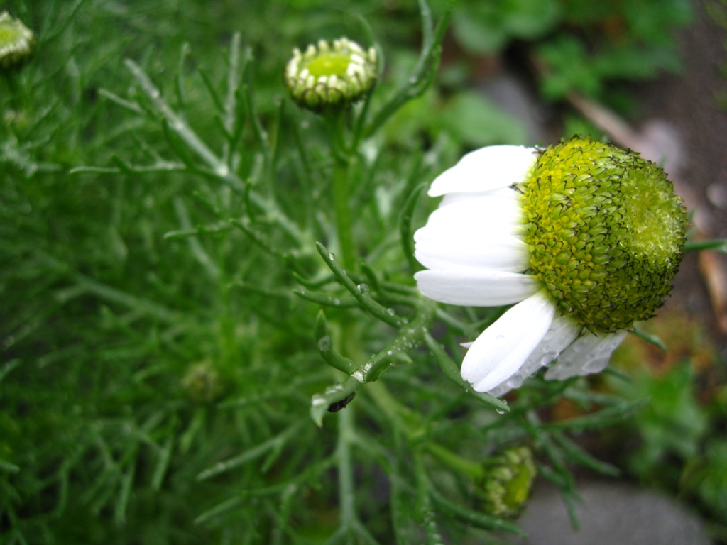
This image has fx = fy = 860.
In this photo, does the flower bud at (x=331, y=74) lie less than 0.11 metres from the point the shot was taken from? True or false?
=> True.
What's the distance to the flower disc floret at (x=603, y=232) from the camera position? (Unit: m)
=> Roughly 0.040 metres.
Can you tell how far the white flower is from the camera? (Unit: m)
=> Roughly 0.040 metres.
The white petal at (x=475, y=285) or the spot at (x=262, y=338), farther from camera?
=> The spot at (x=262, y=338).
